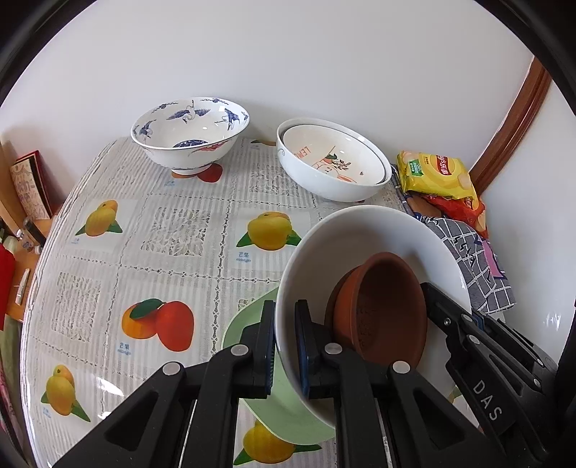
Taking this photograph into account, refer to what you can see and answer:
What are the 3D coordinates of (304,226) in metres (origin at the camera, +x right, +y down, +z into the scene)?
(0.026, -0.032, 0.292)

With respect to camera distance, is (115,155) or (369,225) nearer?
(369,225)

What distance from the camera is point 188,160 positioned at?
0.821 ft

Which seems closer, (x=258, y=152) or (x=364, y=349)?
(x=364, y=349)

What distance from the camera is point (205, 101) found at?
1.010 feet

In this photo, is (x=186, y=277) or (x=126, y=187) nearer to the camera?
(x=186, y=277)

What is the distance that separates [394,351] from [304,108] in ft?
1.382

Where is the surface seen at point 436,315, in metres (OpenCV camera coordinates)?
(0.094, 0.040, 0.110)

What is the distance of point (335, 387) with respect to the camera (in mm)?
65

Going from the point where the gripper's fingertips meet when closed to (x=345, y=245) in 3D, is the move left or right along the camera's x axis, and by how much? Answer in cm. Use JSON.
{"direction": "right", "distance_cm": 3.5}

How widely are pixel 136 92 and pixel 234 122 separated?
228mm

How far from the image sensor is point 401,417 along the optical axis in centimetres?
4.5

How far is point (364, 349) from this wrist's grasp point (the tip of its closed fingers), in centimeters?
5.5

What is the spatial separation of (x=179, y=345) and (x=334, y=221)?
18.4 centimetres

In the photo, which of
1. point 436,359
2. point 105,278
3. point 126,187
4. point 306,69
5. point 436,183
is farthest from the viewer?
point 436,183

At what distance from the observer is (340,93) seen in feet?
1.103

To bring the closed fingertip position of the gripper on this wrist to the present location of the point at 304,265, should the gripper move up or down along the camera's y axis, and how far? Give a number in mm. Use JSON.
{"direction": "up", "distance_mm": 28}

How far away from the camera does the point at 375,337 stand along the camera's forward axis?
4.65 inches

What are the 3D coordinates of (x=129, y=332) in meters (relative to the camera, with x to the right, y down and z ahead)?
(-0.161, 0.084, 0.178)

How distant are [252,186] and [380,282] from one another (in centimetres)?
25.3

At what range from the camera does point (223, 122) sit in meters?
0.326

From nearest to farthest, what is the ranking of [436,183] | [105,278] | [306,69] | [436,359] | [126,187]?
[436,359] < [105,278] < [126,187] < [306,69] < [436,183]

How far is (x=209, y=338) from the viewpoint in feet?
0.652

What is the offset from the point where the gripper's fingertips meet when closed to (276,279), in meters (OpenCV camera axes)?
(-0.009, -0.003, 0.119)

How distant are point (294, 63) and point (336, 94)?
10.2 cm

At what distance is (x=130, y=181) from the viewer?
276mm

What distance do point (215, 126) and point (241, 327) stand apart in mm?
333
